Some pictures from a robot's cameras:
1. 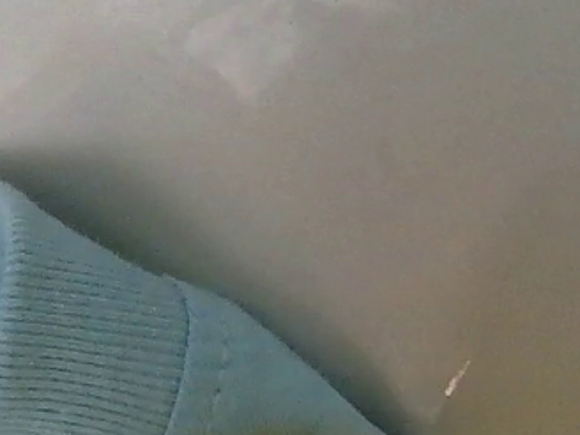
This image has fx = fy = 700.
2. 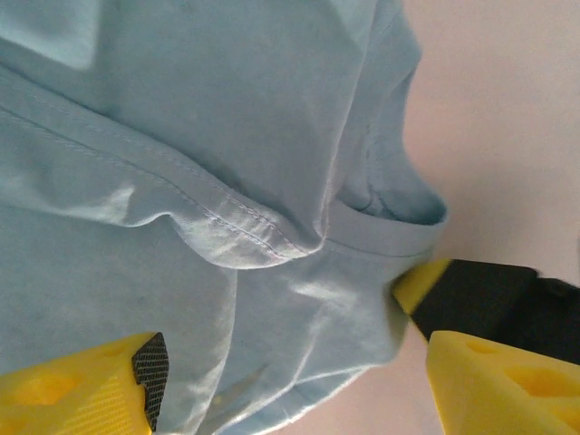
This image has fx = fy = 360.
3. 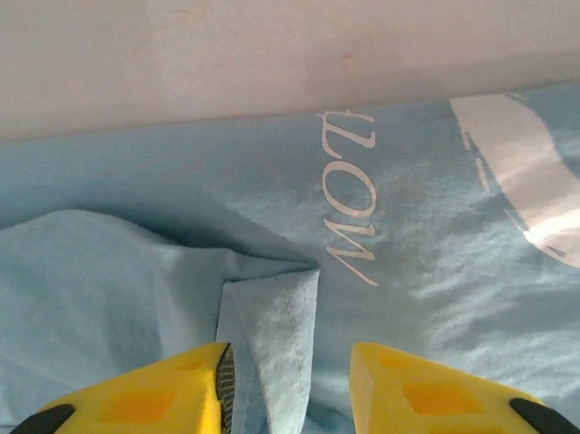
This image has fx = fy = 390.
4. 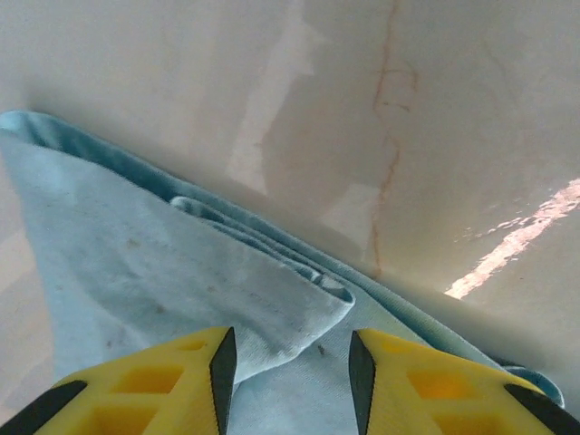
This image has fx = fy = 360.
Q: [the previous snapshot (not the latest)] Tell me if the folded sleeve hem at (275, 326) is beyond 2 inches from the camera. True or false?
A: True
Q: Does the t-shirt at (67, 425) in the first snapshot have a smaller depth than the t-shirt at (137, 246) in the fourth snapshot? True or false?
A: True
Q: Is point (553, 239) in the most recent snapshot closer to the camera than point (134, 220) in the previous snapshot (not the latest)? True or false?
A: True
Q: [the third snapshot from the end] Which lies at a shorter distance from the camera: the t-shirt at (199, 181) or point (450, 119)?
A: The t-shirt at (199, 181)
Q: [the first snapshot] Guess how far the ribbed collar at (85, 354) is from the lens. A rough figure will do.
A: 3 inches
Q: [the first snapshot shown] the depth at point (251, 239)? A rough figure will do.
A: 3 inches
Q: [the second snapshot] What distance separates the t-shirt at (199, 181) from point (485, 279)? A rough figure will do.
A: 5 inches
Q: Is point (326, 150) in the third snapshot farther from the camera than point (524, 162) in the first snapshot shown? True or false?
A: True
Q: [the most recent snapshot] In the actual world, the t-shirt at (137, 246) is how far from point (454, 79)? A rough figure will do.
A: 4 inches
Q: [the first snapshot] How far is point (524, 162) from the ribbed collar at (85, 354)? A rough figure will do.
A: 2 inches
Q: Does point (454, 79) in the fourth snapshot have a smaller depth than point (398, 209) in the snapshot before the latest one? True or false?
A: True
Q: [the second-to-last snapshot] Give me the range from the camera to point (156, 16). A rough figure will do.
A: 5 inches
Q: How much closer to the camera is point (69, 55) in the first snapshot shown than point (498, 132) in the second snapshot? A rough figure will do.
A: 5 inches
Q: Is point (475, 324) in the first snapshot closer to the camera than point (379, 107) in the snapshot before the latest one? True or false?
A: True
